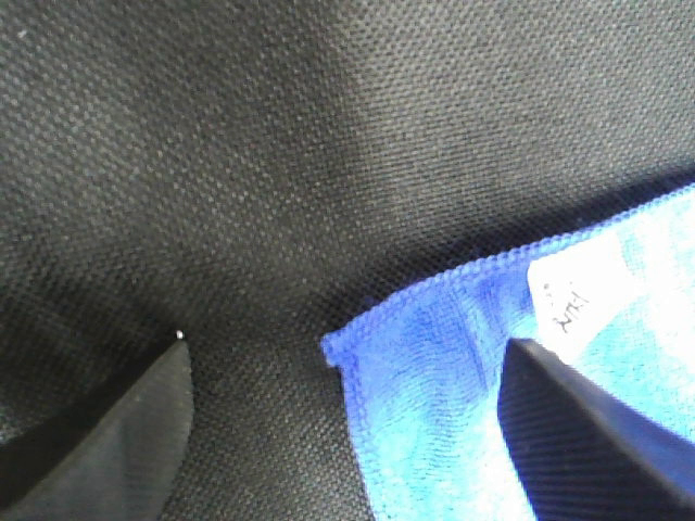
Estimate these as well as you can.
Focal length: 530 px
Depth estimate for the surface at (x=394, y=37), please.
Maybe 4.8 inches.
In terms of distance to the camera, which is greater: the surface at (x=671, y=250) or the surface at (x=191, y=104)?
The farther one is the surface at (x=671, y=250).
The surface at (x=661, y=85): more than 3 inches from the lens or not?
Yes.
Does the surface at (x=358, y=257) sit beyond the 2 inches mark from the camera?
Yes.
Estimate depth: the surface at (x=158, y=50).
It's about 4.3 inches away.
